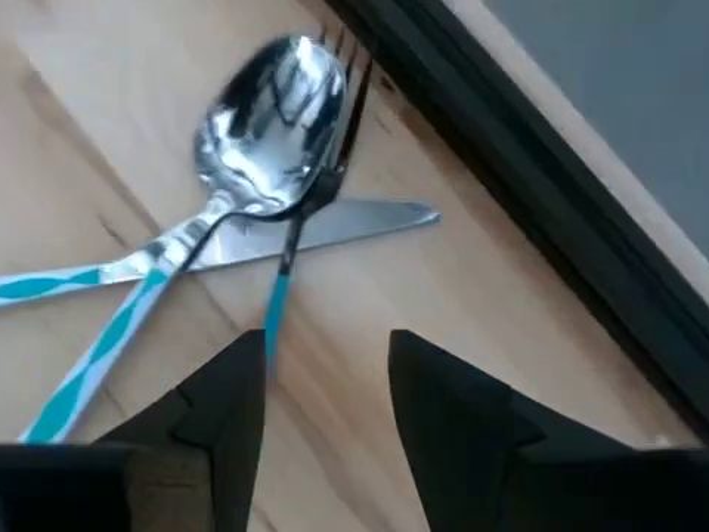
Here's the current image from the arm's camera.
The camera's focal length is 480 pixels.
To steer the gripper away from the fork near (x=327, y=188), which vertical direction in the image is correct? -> down
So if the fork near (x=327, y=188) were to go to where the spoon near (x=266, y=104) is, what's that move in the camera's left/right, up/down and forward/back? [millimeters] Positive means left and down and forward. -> (18, -22, -15)
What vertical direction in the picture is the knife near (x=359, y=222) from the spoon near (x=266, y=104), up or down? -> down
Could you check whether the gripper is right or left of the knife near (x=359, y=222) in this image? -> left
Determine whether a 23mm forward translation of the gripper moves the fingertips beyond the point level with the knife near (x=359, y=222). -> no
